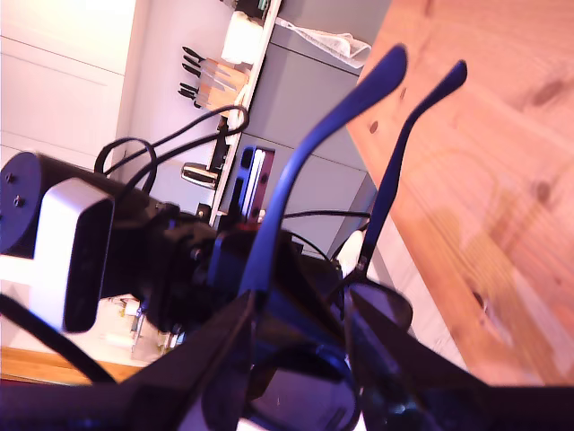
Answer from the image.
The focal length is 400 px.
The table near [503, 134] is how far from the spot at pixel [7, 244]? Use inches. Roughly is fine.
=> 15
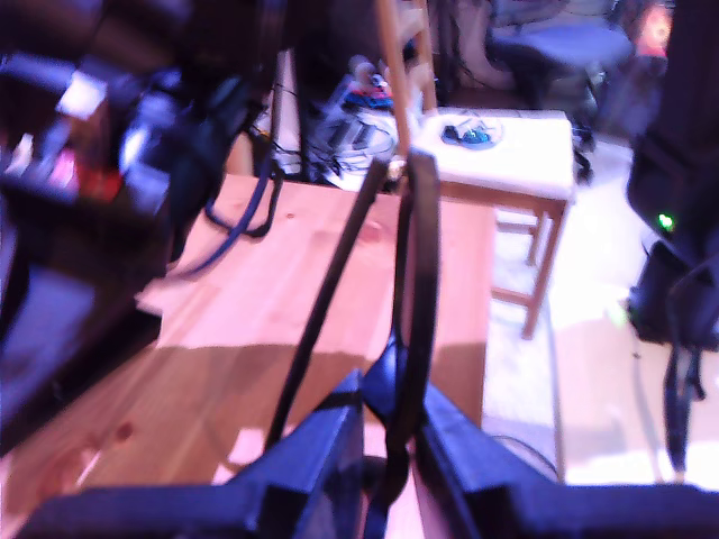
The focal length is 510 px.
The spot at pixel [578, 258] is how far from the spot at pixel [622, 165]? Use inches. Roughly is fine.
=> 26
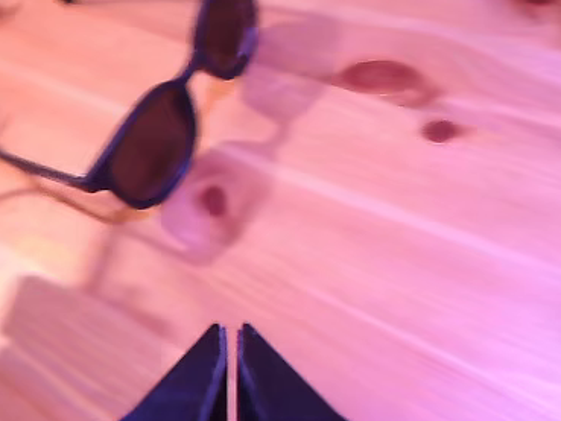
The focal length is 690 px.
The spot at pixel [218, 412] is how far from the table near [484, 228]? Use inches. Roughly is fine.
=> 7
